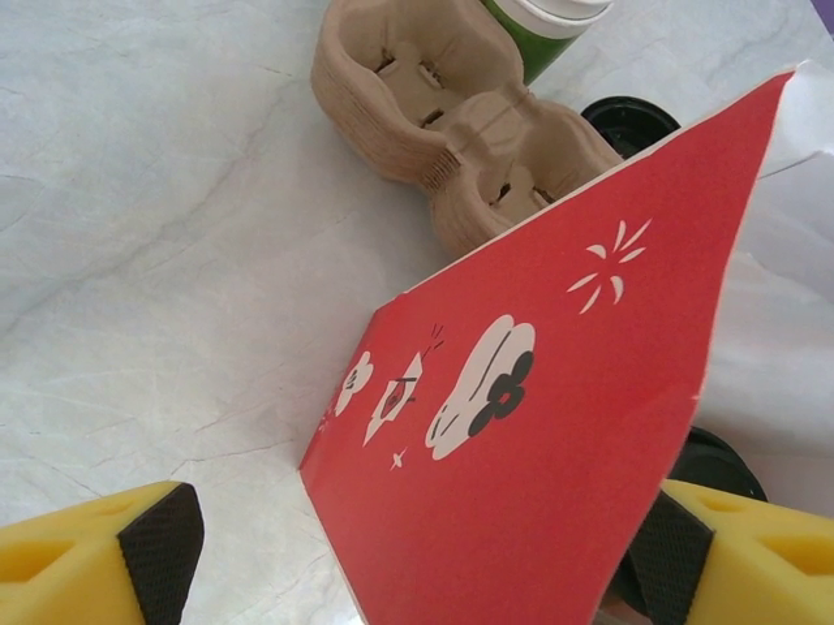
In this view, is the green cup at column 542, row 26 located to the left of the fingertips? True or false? false
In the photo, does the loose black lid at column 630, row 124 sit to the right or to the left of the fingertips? right
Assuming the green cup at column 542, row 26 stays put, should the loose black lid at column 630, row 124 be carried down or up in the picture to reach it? up
